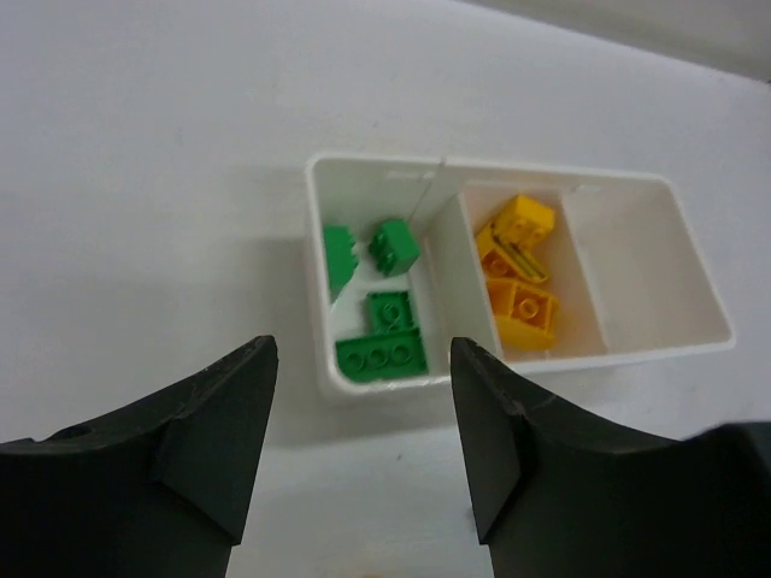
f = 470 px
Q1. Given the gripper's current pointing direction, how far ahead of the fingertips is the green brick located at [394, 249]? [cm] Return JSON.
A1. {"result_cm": 15.4}

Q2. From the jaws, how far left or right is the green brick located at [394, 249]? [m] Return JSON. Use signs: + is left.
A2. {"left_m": -0.011}

